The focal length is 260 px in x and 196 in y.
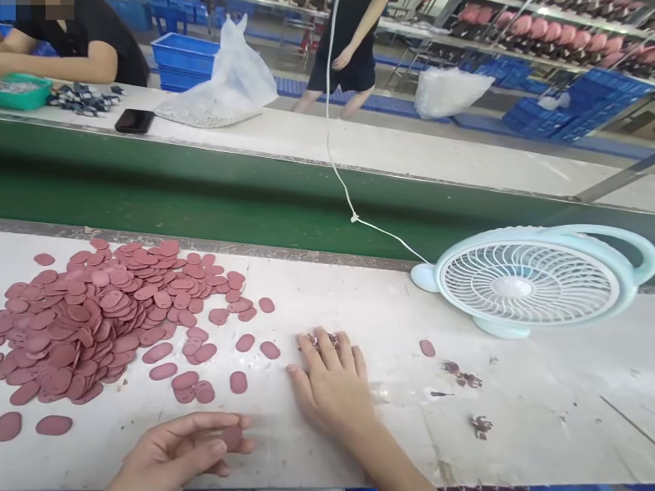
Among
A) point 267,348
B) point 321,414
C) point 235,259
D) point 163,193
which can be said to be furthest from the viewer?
point 163,193

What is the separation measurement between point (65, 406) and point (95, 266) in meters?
0.256

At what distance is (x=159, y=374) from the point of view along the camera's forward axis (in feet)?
0.944

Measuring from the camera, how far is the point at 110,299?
29.7 cm

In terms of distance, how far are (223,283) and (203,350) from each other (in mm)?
140

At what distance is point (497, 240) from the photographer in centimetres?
44.6

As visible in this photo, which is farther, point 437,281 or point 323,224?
point 323,224

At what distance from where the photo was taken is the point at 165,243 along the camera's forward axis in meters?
0.427

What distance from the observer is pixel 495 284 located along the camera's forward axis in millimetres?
464

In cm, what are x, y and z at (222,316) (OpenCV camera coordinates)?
(-16.5, 14.8, 37.2)

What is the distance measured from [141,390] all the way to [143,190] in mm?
504

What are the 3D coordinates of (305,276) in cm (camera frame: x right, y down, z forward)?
(-4.2, 7.7, 48.0)

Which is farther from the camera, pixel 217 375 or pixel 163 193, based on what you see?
pixel 163 193

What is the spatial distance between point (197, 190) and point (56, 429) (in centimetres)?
57.3

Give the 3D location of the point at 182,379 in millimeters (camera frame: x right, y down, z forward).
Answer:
(-192, 239, 294)

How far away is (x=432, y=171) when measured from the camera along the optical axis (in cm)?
94.6

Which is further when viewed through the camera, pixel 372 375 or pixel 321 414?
pixel 372 375

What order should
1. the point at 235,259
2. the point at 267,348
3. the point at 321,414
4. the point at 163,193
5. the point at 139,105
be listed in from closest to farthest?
the point at 321,414 < the point at 267,348 < the point at 235,259 < the point at 163,193 < the point at 139,105

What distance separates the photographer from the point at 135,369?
0.283 metres

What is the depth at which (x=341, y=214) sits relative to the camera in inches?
25.96

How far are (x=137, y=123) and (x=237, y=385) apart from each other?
4.029 feet

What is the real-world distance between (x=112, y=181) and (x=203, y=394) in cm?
58.7

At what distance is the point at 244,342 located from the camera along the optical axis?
0.357 meters
